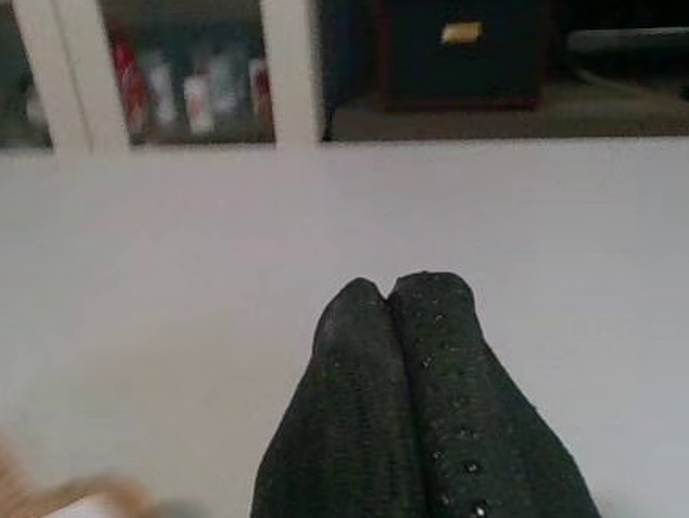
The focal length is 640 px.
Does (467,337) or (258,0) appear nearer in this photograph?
(467,337)

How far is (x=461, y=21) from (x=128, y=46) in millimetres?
496

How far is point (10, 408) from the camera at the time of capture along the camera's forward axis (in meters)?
0.290

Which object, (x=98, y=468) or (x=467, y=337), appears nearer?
(x=467, y=337)

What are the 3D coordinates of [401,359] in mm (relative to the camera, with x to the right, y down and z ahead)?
(7, 12, 75)

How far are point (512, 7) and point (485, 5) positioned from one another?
1.43 inches

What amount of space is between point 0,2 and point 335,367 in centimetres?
103.4

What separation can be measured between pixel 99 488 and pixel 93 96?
32.89 inches

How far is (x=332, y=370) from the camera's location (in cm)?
7.4

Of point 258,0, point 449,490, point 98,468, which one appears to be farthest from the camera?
point 258,0

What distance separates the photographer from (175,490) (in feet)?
0.797

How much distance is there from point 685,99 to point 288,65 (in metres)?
0.586

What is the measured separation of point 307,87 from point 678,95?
55.9 cm

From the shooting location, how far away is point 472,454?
61 mm

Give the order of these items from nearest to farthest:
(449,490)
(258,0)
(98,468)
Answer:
(449,490) → (98,468) → (258,0)

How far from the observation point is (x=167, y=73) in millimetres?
1007

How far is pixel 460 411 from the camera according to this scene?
0.214 ft

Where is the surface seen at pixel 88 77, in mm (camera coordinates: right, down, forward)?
(-380, -267, 943)

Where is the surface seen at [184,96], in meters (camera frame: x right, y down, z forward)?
(-0.254, -0.256, 1.013)

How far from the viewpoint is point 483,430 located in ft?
0.207

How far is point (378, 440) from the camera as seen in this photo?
0.063 m

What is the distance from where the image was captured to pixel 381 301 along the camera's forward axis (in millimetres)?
91
